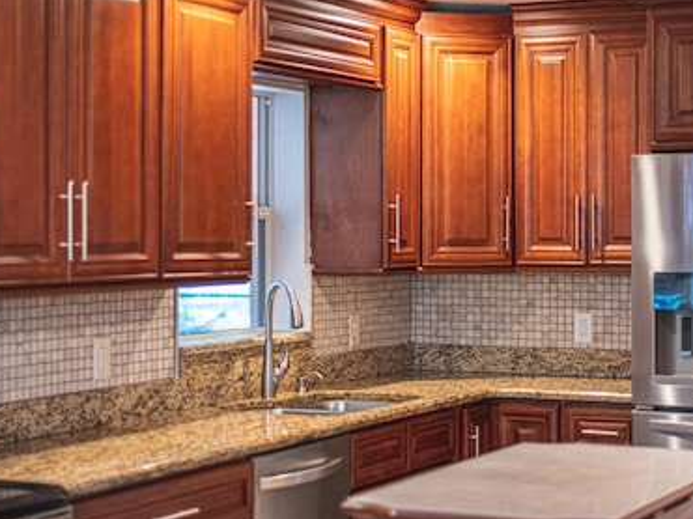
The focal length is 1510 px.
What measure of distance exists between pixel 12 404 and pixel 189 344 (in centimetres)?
95

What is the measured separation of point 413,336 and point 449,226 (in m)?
0.78

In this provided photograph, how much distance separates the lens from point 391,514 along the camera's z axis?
9.88 ft

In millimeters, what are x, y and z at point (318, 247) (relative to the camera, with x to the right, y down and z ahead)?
(-107, -47, 5791)

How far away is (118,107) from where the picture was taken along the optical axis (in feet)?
14.0

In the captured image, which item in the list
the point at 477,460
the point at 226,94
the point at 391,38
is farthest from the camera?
the point at 391,38

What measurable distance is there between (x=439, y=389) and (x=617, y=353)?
0.88 metres

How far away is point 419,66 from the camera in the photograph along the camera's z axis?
230 inches

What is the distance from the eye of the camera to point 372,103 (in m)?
5.67

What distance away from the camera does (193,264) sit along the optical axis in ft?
15.0

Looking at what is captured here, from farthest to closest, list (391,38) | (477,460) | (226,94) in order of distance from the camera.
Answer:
1. (391,38)
2. (226,94)
3. (477,460)

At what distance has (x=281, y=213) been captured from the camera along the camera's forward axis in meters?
5.82

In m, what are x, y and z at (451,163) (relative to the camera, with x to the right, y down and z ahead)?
(0.41, -0.38, 5.89)

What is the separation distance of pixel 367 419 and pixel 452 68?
5.33 feet

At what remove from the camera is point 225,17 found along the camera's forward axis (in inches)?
186

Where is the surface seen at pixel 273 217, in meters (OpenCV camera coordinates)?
(-0.28, -0.16, 5.82)

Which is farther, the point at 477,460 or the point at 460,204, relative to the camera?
the point at 460,204

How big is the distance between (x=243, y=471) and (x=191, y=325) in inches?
41.9

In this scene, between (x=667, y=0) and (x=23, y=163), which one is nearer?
(x=23, y=163)

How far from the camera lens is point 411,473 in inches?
207

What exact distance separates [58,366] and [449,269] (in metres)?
1.90

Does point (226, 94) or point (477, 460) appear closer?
point (477, 460)

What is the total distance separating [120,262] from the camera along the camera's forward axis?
428 centimetres
